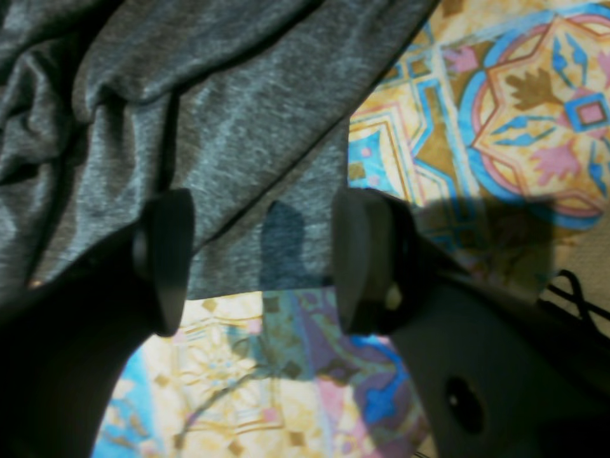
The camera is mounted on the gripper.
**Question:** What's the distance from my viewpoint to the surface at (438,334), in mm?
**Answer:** 77

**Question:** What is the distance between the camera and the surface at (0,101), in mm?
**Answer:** 166

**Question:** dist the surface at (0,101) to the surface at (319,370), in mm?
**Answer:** 214

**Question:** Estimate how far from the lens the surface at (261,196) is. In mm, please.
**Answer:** 162

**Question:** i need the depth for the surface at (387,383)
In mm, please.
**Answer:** 159

